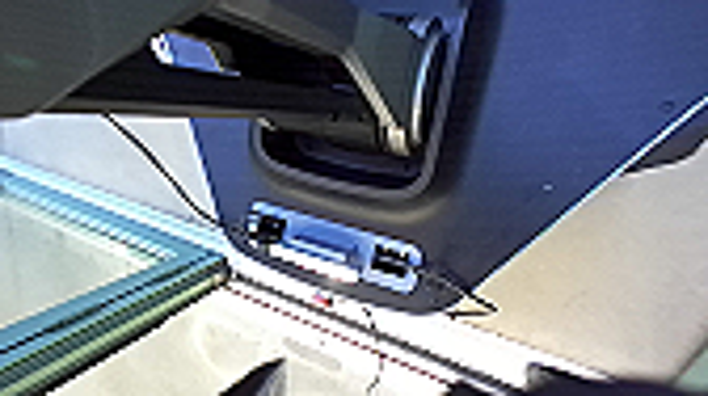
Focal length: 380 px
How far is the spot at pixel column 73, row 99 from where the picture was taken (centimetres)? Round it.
about 13 cm
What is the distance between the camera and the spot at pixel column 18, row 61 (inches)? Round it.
about 4 in
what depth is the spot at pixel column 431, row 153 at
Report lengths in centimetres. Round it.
about 35 cm
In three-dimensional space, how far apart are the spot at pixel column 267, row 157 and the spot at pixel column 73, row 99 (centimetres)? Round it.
about 32 cm
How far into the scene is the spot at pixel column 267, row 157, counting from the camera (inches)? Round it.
about 18 in
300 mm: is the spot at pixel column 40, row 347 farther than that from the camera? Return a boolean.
true
